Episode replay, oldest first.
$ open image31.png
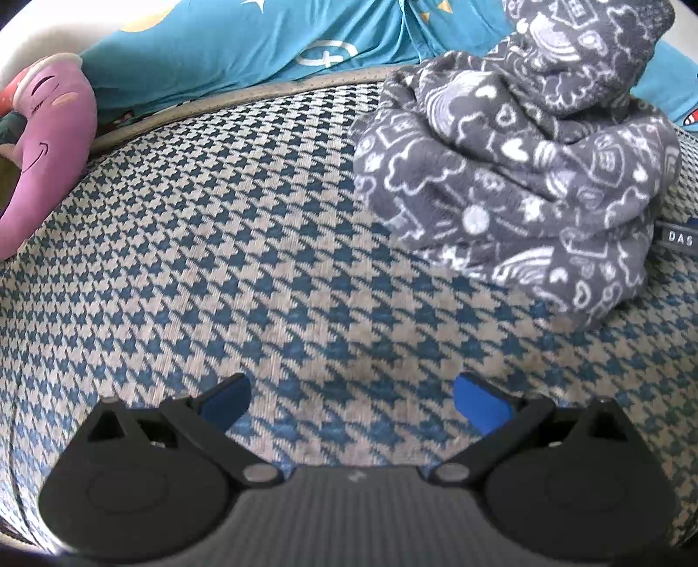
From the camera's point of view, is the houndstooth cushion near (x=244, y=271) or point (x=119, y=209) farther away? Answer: Point (x=119, y=209).
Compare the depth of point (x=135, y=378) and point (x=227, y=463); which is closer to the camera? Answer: Point (x=227, y=463).
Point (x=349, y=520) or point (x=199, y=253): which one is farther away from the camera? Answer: Point (x=199, y=253).
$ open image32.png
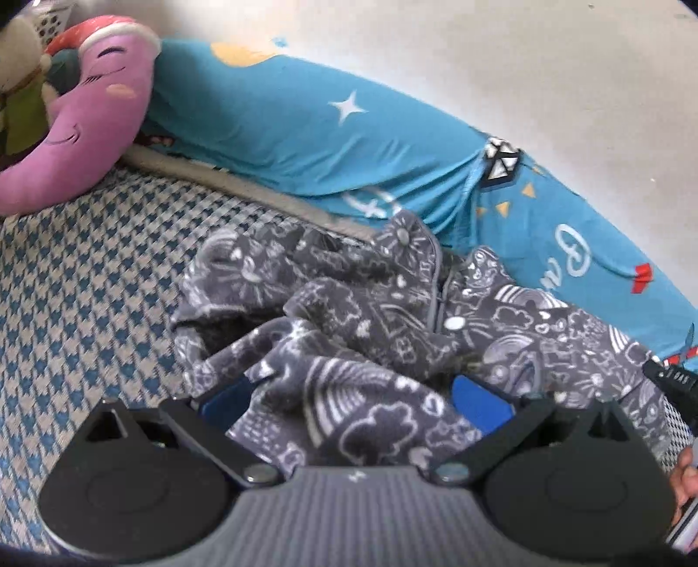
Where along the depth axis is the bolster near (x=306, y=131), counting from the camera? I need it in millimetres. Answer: 359 millimetres.
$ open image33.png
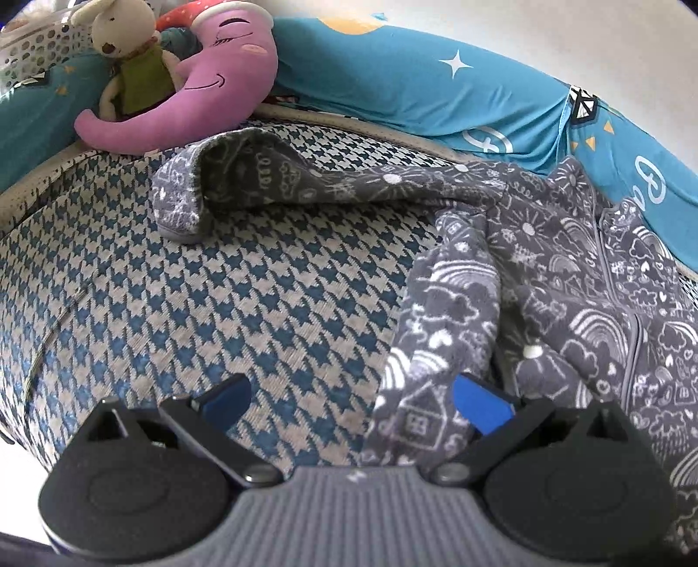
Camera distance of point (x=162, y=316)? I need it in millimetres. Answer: 194 millimetres.
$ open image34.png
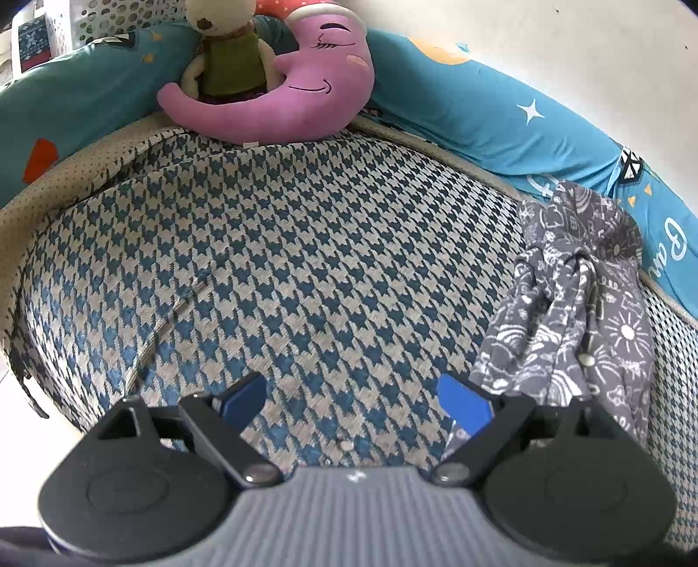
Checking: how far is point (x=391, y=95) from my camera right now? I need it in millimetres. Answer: 465 millimetres.
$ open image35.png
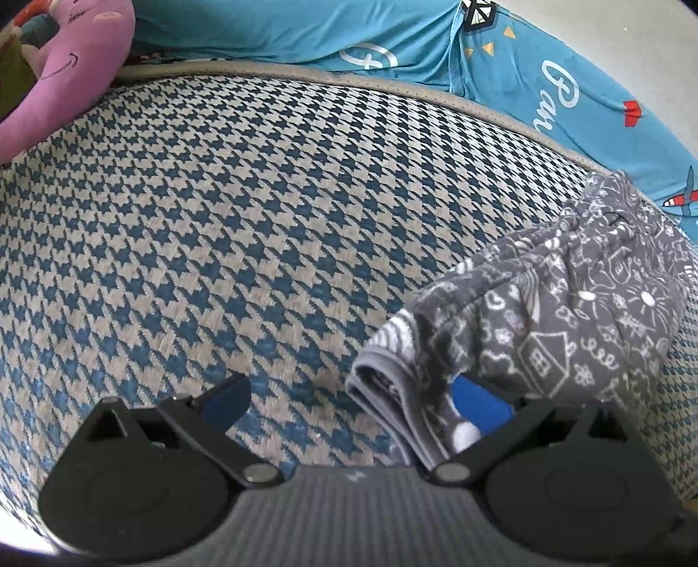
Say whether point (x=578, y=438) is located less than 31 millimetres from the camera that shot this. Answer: No.
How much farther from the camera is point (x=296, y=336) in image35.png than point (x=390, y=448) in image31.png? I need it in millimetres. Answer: 49 millimetres.
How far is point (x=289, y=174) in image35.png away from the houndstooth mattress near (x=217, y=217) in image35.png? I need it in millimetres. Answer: 71 millimetres.
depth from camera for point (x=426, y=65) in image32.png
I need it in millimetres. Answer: 359 millimetres.
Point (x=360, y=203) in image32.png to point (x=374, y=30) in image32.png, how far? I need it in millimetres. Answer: 263 millimetres.
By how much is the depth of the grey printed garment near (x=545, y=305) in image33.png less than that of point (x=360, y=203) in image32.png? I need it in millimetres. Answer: 191 millimetres.
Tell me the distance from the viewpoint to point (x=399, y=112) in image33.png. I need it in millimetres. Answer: 420 millimetres.
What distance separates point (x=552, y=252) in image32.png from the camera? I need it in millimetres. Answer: 390 millimetres.
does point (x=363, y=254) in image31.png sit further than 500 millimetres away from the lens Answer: No.
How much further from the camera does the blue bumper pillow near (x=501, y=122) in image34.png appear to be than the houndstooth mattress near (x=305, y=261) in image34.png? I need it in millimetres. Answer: 147 millimetres.
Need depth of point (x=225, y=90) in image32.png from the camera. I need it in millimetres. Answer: 337 millimetres.
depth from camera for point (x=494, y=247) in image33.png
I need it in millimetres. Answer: 270 millimetres.
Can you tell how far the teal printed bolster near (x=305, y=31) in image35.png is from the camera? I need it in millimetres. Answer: 313 millimetres.
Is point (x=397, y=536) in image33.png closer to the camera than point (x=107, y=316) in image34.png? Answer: Yes.
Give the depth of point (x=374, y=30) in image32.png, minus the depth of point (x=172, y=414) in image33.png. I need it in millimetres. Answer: 260 millimetres.
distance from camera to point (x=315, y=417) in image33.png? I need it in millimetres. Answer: 171 millimetres.
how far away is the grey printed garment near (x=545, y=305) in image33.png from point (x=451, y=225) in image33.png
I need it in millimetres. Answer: 105 millimetres.
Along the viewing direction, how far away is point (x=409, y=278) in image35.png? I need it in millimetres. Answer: 225 millimetres.
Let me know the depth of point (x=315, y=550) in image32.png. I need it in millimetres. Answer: 38 millimetres.
